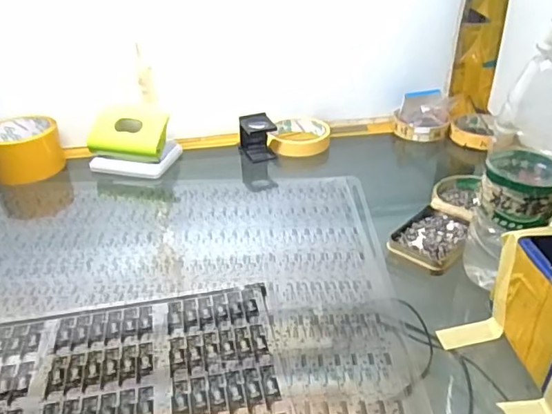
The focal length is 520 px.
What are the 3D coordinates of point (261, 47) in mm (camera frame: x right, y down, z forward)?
(-22, -244, 790)

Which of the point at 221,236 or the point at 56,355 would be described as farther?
the point at 221,236

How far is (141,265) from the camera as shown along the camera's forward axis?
49.7cm

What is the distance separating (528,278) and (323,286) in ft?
0.559

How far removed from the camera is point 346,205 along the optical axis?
23.10 inches

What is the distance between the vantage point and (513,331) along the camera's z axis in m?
0.396

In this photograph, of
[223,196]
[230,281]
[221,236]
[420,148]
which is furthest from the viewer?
[420,148]

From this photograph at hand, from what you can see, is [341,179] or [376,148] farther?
[376,148]

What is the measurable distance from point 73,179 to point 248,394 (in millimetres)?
475

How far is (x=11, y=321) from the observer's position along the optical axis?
43.6 cm

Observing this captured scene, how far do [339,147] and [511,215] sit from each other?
41.2cm

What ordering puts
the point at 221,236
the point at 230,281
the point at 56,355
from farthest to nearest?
1. the point at 221,236
2. the point at 230,281
3. the point at 56,355

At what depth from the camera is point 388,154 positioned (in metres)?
0.800

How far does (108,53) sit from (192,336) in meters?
0.513

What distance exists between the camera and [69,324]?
42.9cm

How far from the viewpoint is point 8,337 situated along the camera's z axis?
1.374 ft

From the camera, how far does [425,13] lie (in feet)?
2.407

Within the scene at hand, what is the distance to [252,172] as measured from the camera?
2.439ft

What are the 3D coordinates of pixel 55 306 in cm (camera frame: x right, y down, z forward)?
(-19.2, 8.7, 45.0)

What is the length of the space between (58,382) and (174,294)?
11.8 centimetres

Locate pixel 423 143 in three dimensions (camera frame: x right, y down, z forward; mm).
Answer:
(211, -90, 738)

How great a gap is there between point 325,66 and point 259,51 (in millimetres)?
104

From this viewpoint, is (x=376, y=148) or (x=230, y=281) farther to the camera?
(x=376, y=148)
